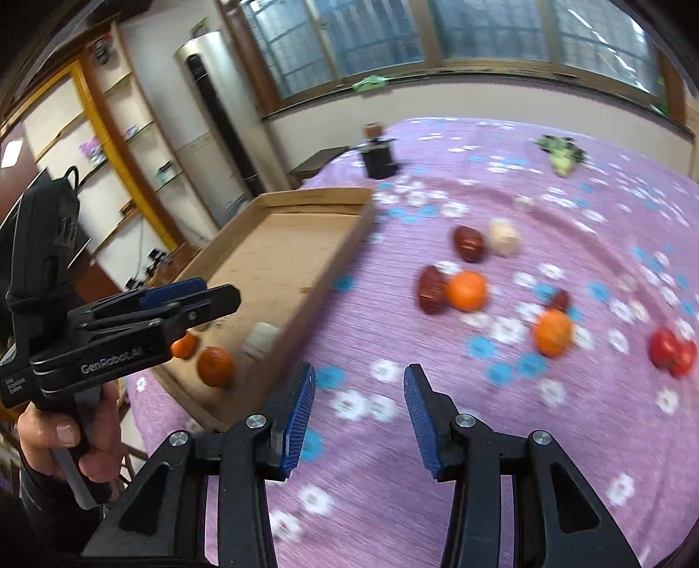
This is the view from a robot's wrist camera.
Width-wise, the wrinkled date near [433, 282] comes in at 2.3 cm.
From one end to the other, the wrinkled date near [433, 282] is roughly 4.0 cm.
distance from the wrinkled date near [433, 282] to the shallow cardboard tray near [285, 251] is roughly 19.8 cm
